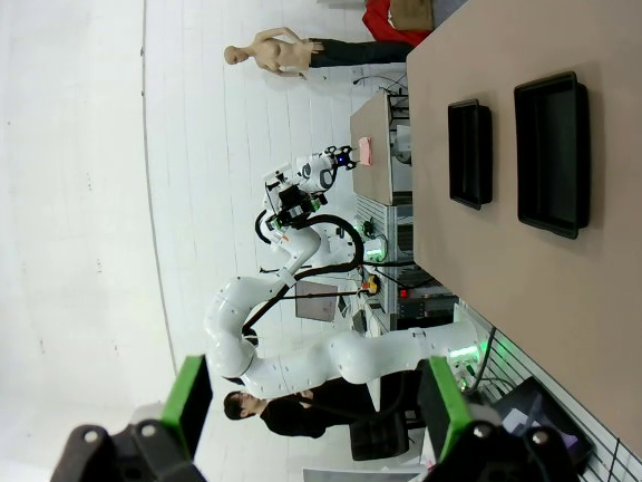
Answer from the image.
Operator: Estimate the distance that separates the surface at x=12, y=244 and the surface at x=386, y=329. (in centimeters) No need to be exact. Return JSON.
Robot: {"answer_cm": 354}
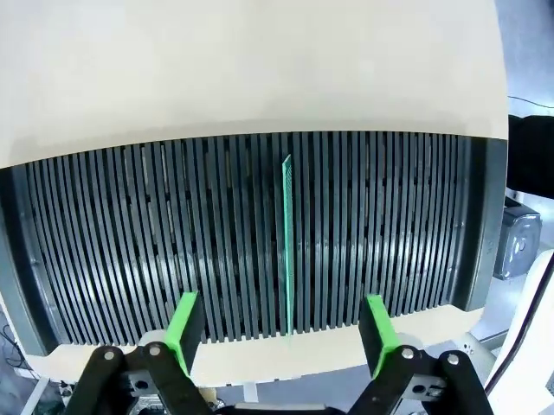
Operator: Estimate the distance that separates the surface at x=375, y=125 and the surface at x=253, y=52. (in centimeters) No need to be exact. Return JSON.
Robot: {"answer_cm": 12}
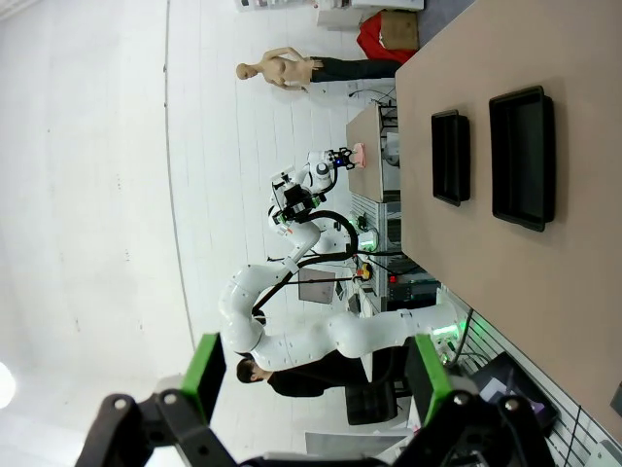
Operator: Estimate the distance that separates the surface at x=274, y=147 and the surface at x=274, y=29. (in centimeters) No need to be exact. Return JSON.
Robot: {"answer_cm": 132}
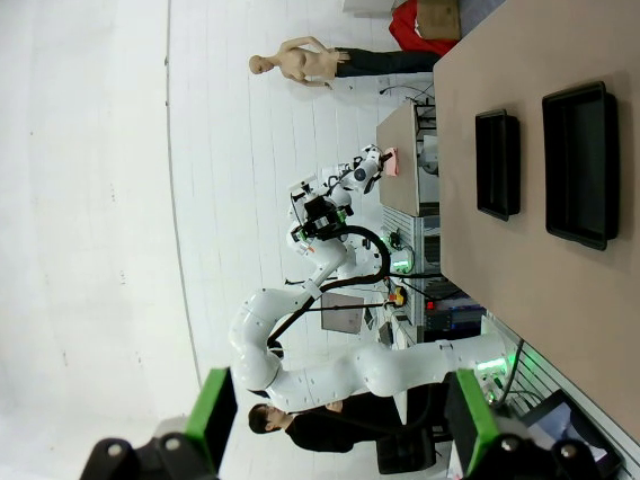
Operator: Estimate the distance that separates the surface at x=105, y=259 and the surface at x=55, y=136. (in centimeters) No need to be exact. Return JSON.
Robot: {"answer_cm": 130}
